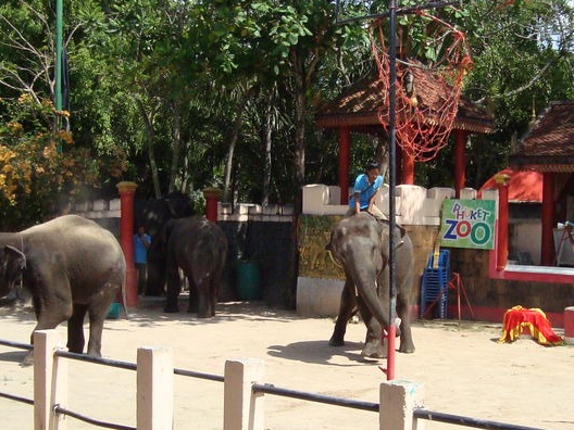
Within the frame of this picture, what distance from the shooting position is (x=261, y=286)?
2015cm

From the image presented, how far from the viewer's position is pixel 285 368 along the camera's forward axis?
471 inches

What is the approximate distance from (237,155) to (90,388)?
16161 mm

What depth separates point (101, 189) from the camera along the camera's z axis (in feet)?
69.8

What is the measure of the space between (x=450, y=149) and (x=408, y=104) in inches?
347

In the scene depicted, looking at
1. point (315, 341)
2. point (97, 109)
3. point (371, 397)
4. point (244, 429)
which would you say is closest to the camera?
point (244, 429)

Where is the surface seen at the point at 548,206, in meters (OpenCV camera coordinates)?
(5.57, -0.18, 20.28)

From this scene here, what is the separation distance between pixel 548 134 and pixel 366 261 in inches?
381

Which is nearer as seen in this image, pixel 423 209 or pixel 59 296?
pixel 59 296

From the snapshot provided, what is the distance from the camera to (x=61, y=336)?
7006mm

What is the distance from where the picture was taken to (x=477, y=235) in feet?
54.8

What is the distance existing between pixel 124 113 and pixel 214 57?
7222mm

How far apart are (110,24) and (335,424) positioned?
12922 mm

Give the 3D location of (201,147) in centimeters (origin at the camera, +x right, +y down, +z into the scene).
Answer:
(-226, -180, 2579)

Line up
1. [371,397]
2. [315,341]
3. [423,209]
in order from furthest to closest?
[423,209] > [315,341] > [371,397]

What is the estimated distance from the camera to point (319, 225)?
57.6 ft

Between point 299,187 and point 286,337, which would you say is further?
point 299,187

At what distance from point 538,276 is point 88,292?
788 cm

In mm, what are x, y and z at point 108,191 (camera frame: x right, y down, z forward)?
(-4084, -532, 22322)

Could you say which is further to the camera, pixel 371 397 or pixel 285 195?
pixel 285 195

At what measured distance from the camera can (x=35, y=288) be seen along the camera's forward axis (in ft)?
38.1

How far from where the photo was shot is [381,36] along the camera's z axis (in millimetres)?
16789

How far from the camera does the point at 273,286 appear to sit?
64.6 feet
